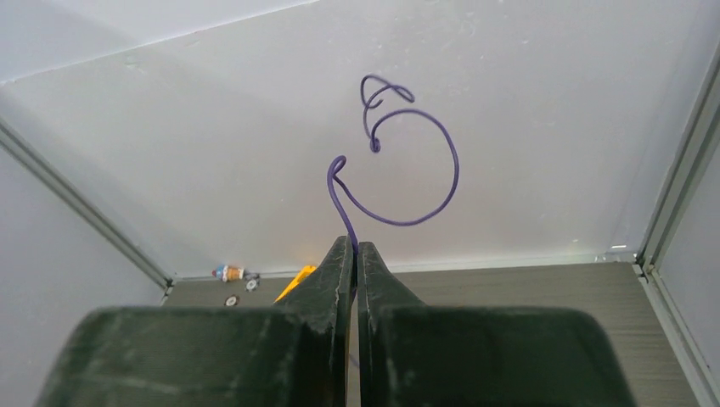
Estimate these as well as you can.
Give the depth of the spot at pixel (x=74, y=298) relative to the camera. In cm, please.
82.6cm

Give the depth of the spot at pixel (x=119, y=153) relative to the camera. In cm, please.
74.2cm

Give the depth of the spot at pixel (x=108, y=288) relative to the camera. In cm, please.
90.6cm

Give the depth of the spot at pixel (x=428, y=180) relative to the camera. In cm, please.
68.1cm

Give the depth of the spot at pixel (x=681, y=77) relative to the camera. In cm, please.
49.3cm

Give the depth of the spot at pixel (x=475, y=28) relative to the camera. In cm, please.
48.7cm

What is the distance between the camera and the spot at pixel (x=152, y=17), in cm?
54.1cm

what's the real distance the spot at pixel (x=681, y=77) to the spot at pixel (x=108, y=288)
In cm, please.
120.5cm

